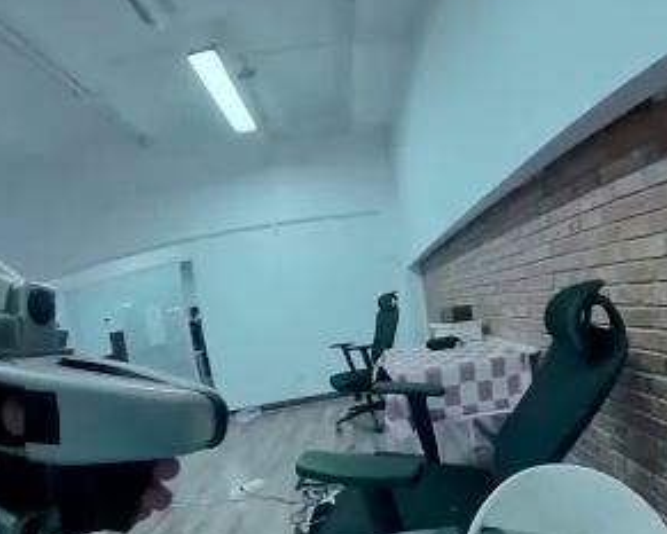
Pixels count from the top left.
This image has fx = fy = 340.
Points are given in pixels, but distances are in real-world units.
The distance from pixel 587,257 to pixel 303,124 is 3.81 m.
The distance from pixel 244,317 to pixel 606,358 is 3.99 m.
The distance from pixel 622,450 to pixel 473,154 is 1.33 m.
The nearer to the camera, of pixel 303,124 and pixel 622,450, is pixel 622,450.
Relative to the camera, pixel 166,260 sits at a depth of 4.58 m.
